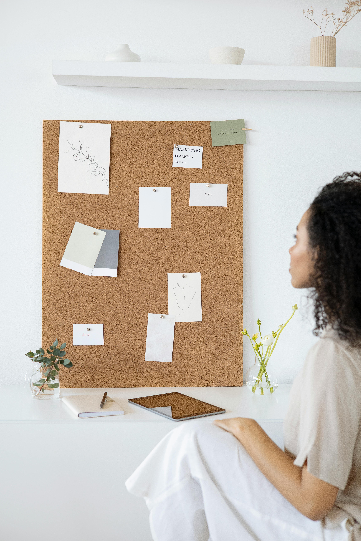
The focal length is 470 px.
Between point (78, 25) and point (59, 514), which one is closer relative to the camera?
point (59, 514)

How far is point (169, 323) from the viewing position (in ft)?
4.79

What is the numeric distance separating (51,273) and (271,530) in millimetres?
953

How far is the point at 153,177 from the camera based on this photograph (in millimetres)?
1447

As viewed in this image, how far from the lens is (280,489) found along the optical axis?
754mm

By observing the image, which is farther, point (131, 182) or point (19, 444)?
point (131, 182)

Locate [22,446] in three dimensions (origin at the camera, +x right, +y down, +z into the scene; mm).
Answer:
(-383, 427, 1133)

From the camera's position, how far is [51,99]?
4.71 ft

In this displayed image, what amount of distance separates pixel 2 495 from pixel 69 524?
0.58 feet

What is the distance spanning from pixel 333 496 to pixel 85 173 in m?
1.10

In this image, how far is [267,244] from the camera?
1.50m

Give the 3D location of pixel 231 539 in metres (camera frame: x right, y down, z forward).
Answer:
(0.09, 0.46, 0.79)

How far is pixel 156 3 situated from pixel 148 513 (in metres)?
1.45

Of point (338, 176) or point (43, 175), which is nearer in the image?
point (338, 176)

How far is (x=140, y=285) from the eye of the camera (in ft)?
4.78

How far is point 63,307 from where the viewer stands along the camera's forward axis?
1.44 m

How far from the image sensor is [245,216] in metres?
1.49

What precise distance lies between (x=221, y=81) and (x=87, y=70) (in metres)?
0.39

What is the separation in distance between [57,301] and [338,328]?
922 millimetres

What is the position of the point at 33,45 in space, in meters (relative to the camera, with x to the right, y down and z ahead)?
(-0.45, -0.69, 1.43)

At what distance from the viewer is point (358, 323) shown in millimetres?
767
